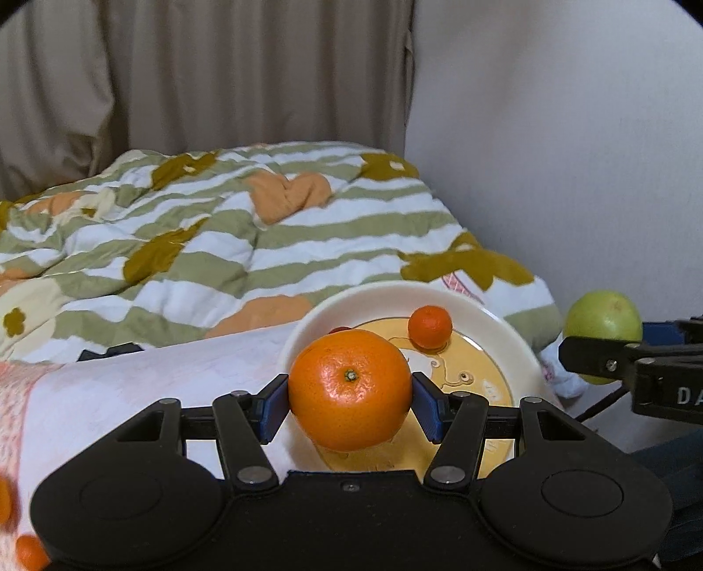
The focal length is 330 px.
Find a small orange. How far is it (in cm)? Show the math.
Pixel: (429, 327)
Opposite edges: (430, 305), (430, 353)
Apparent size = 353 − 305 = 48 px
Physical size ≈ 3.9 cm
Depth = focal length × physical size / apparent size = 330 × 3.9 / 48 = 26.8 cm
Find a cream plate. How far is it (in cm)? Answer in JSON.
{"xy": [489, 331], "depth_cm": 26.4}
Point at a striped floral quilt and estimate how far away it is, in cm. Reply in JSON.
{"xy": [220, 237], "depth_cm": 58.9}
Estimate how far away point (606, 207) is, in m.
0.49
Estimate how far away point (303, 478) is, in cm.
6.1
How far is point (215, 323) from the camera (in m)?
0.50
